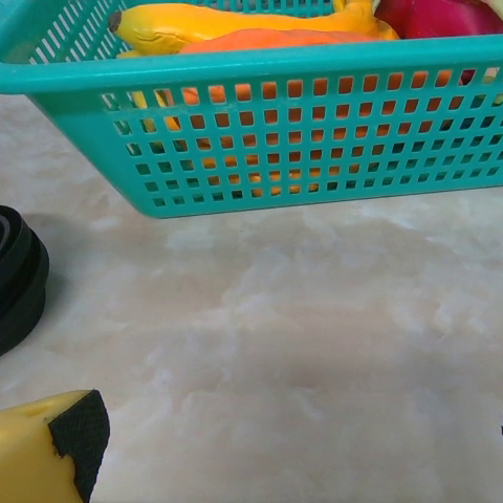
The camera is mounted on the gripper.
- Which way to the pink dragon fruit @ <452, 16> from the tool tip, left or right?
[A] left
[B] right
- [B]
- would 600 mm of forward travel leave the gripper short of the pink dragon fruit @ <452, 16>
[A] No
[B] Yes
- [A]
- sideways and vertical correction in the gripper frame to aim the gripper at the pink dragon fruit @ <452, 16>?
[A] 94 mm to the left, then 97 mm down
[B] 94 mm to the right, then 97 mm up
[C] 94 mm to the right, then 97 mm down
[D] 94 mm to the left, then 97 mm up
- [B]
